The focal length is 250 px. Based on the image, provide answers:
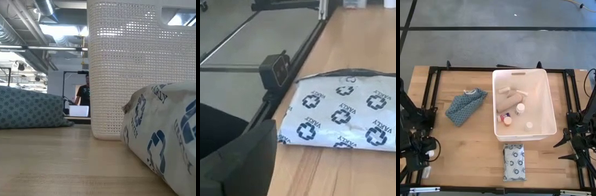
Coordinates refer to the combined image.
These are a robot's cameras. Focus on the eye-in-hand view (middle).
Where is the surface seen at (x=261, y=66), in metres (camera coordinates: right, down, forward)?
(-0.059, -0.053, 0.419)

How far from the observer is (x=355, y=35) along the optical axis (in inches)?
22.96

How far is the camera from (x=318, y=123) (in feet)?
1.021

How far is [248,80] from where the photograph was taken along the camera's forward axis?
196.5 cm

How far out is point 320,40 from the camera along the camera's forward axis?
0.598m

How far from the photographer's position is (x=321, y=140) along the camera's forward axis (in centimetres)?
31.1

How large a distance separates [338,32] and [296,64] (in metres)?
0.172

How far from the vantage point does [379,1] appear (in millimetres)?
724

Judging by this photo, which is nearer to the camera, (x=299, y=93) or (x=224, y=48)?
(x=299, y=93)

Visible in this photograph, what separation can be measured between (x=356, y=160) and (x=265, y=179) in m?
0.223

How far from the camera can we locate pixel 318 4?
0.786m

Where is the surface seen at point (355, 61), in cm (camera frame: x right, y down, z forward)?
(11.4, -7.2, 48.9)

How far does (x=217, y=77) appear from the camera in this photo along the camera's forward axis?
2.104m

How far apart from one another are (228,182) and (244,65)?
2191mm

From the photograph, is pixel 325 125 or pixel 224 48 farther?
pixel 224 48

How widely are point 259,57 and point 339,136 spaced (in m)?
2.029

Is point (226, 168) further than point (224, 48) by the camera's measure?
No
